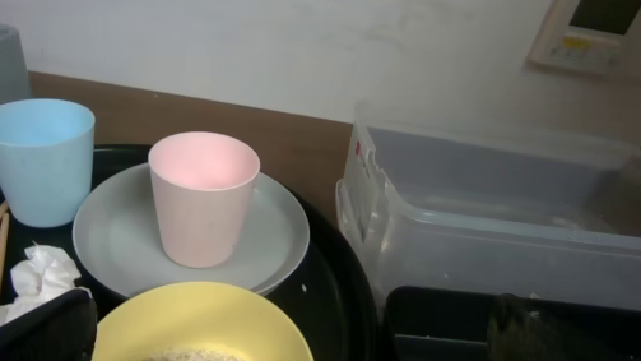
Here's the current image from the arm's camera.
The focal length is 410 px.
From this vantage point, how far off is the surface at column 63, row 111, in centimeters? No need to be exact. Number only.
32
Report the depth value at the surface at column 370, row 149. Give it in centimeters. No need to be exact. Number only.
32
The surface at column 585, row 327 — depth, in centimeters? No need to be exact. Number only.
33
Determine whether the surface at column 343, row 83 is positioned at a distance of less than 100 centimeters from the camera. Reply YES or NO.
YES
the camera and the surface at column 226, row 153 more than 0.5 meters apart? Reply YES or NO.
NO
